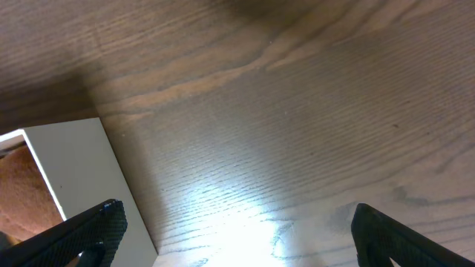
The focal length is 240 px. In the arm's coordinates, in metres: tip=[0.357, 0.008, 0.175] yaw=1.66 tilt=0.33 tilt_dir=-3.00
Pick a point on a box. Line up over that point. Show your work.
Box: pixel (68, 144)
Where the gripper would land: (238, 147)
Error right in the picture ≈ -0.152 m
Error up in the picture ≈ 0.012 m
Picture right, in the arm's axes = (cos(yaw), sin(yaw)) = (cos(1.66), sin(1.66)) = (-0.089, 0.996)
Picture up, in the arm's axes = (-sin(yaw), cos(yaw)) = (-0.996, -0.089)
Move = error right · picture right + error up · picture up = -0.152 · (-0.089, 0.996) + 0.012 · (-0.996, -0.089) = (0.002, -0.152) m
New position = tip + move = (0.357, 0.008) + (0.002, -0.152) = (0.359, -0.144) m
Length of the move = √(0.002² + (-0.152)²) = 0.152 m
Lined up before the move (within 0.02 m)? 0.152 ≥ 0.02, so no
